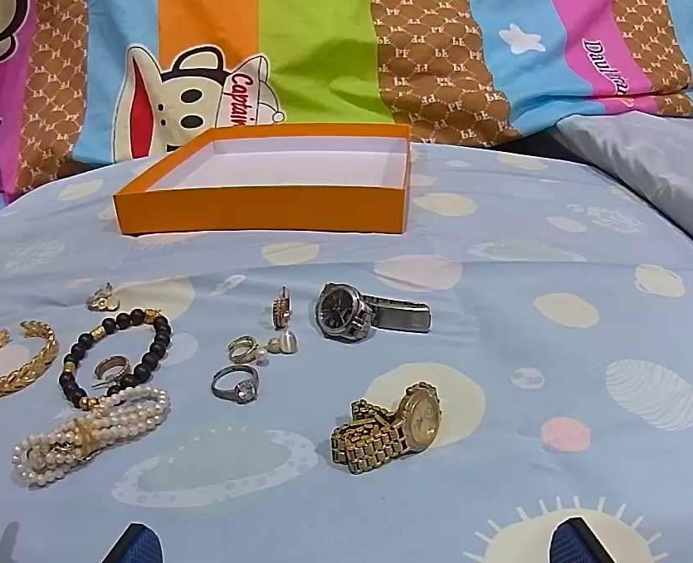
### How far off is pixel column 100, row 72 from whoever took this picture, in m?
About 0.605 m.

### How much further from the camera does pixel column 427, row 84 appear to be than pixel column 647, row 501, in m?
About 0.484 m.

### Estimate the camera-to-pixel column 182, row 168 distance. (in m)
About 0.460 m.

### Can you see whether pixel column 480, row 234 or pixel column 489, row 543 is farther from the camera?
Pixel column 480, row 234.

